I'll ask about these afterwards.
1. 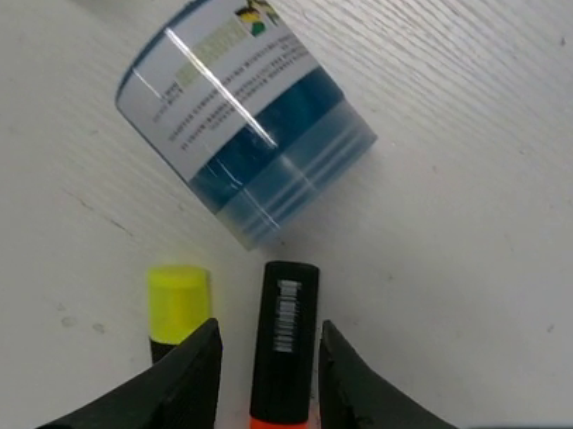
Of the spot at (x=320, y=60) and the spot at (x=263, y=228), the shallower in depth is the spot at (x=263, y=228).
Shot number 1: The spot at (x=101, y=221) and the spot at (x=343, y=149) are 12.6 cm apart.
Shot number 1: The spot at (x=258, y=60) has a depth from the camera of 17.5 cm.
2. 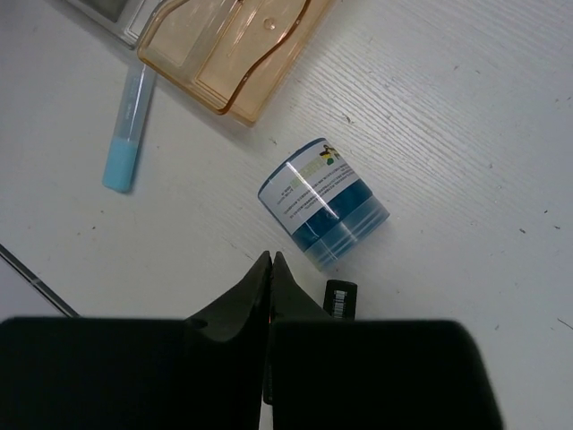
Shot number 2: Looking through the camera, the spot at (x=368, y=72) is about 26.8 cm away.
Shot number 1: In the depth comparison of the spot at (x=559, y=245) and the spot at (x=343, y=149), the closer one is the spot at (x=343, y=149).
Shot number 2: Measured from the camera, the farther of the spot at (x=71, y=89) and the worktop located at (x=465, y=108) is the spot at (x=71, y=89).
